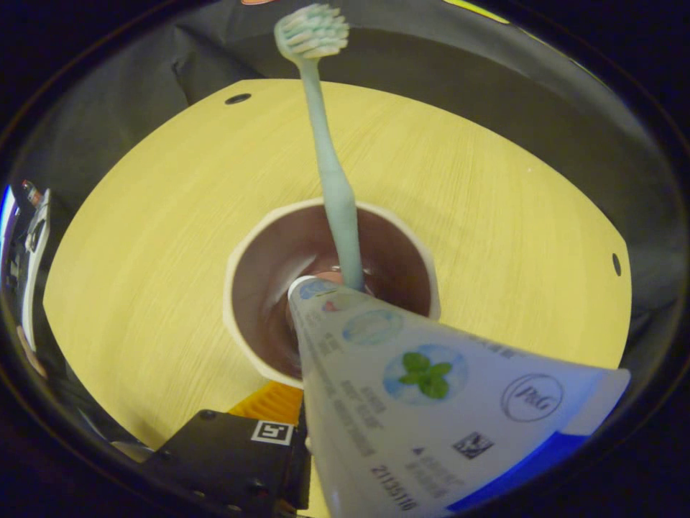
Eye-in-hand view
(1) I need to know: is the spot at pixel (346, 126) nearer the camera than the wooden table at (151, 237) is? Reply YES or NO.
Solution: NO
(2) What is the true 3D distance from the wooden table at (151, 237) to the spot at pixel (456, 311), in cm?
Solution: ~31.4cm
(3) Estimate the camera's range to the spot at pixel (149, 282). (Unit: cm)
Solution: ~16.5cm
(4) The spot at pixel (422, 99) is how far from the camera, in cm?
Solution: ~31.1cm
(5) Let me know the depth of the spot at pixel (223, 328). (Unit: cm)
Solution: ~15.8cm
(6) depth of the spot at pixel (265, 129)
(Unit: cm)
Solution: ~24.9cm
